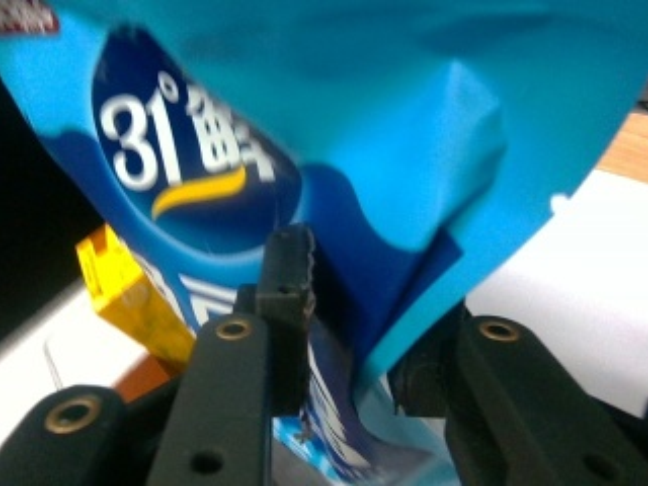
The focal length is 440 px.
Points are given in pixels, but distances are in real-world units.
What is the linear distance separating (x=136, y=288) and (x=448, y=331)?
19.6 cm

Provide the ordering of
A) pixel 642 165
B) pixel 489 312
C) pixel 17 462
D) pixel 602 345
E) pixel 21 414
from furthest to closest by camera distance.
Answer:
pixel 21 414, pixel 642 165, pixel 489 312, pixel 602 345, pixel 17 462

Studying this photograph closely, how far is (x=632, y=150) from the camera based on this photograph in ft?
1.08

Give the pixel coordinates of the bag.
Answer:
[325, 130]

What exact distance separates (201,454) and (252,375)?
14 mm

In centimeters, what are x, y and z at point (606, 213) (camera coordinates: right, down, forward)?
(17.7, -1.8, 28.6)

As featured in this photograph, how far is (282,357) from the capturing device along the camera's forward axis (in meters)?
0.08

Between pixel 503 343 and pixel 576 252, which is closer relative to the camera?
pixel 503 343

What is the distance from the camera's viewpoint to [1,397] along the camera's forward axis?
1.236ft

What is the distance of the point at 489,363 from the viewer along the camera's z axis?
0.07 m

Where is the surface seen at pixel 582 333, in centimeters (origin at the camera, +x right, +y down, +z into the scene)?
(14.0, 4.9, 24.8)

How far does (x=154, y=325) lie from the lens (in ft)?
0.83

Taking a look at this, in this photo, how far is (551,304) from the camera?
26.3 cm

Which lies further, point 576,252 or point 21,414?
point 21,414

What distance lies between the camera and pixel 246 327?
72 millimetres

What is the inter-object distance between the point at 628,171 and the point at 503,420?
333 mm

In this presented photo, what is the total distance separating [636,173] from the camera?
0.32 m

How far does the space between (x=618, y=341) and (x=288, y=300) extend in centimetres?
23.2
